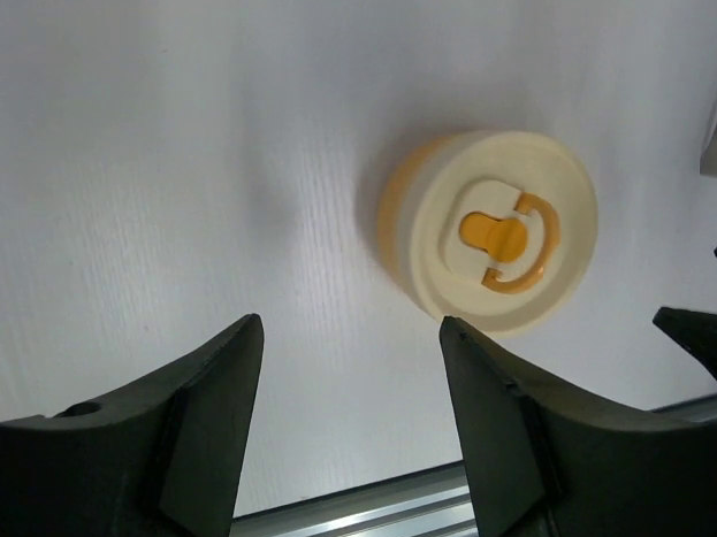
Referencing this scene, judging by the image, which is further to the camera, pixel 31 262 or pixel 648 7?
pixel 648 7

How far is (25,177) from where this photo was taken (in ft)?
0.748

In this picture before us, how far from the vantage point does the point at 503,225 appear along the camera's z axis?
23.7cm

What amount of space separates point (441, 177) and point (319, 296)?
113mm

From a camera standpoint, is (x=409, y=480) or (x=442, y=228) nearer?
(x=442, y=228)

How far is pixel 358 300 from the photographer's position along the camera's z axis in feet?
0.981

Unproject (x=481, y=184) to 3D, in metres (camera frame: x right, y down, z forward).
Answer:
(0.063, -0.043, 0.229)

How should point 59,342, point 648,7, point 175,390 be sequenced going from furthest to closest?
point 648,7, point 59,342, point 175,390

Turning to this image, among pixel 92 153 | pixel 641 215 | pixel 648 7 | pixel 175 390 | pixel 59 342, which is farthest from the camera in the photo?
pixel 641 215

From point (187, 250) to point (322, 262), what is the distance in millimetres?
81

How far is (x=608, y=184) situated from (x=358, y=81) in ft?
0.666

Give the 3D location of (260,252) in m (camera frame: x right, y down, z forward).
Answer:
(-0.059, -0.010, 0.272)

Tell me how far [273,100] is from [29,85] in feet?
0.387

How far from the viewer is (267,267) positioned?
276mm

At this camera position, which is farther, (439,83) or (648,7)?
(648,7)

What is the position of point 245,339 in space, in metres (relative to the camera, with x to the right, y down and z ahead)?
(-0.031, 0.020, 0.125)

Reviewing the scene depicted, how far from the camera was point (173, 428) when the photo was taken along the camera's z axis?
77mm

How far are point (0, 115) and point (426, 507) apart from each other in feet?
1.262

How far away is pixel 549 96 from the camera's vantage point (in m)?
0.297

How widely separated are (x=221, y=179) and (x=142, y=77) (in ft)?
0.210

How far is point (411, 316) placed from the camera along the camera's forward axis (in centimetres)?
31.3

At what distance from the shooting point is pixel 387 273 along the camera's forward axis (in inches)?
11.76

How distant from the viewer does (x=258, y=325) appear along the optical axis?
14.2 cm
